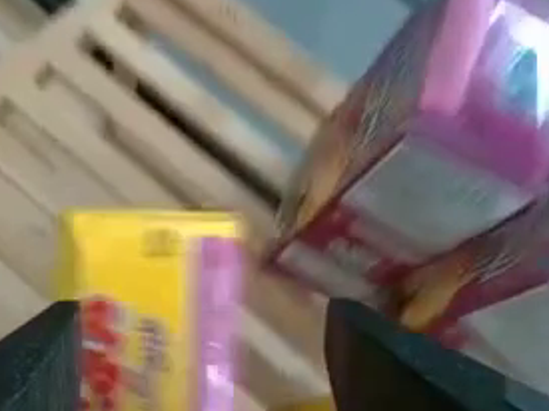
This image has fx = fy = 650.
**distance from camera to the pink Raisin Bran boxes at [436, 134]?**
~17.6 cm

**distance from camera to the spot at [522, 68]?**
~18.9 cm

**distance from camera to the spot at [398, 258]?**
~22.3 cm

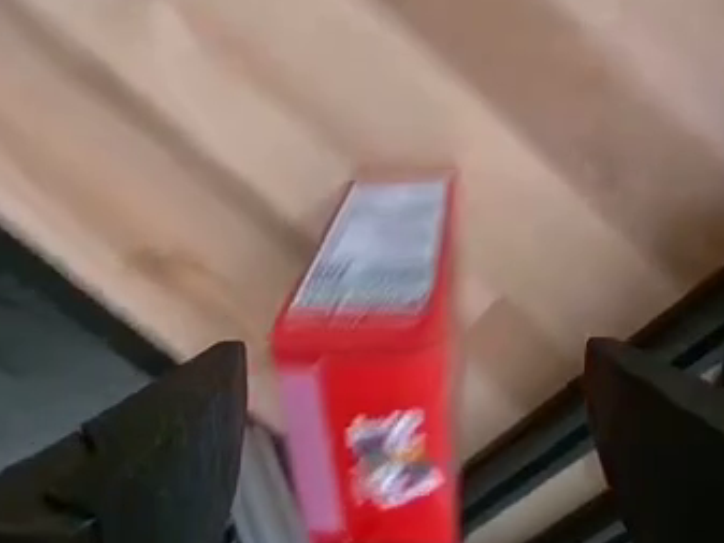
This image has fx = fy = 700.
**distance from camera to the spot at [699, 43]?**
~23.9 cm

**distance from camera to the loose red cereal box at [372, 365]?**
~17.3 cm

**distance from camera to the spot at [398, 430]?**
~18.1 cm

